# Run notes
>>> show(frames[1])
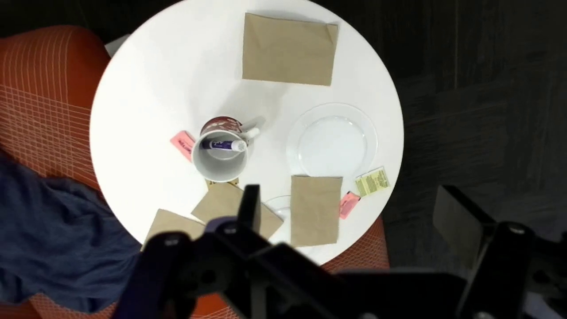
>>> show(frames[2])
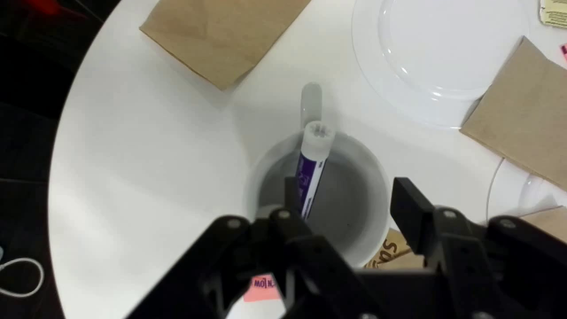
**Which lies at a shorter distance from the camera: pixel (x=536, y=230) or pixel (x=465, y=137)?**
pixel (x=536, y=230)

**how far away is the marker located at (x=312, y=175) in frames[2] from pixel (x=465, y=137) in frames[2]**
roughly 19 centimetres

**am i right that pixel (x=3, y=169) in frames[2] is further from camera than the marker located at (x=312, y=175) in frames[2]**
yes

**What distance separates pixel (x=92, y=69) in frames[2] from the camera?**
roughly 30 centimetres

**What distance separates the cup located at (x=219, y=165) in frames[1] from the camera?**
roughly 60 centimetres

